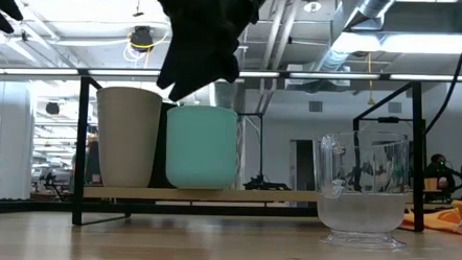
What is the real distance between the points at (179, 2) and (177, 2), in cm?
0.3
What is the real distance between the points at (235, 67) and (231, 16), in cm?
8.7
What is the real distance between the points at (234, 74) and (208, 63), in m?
0.06
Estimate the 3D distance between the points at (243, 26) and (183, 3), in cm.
7.7
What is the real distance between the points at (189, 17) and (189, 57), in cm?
4.0
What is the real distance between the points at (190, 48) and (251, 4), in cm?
9.2
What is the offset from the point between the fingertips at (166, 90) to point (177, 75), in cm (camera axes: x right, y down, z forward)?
1.6, -1.0, -2.7
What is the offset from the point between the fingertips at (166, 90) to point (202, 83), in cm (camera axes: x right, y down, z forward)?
4.1, -1.5, 2.6
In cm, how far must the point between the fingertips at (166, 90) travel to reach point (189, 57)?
5.7
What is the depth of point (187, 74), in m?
0.43
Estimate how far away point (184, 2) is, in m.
0.41
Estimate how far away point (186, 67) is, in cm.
37.4
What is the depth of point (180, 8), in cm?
42.3
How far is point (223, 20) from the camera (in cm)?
34.2
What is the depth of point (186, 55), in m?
0.37
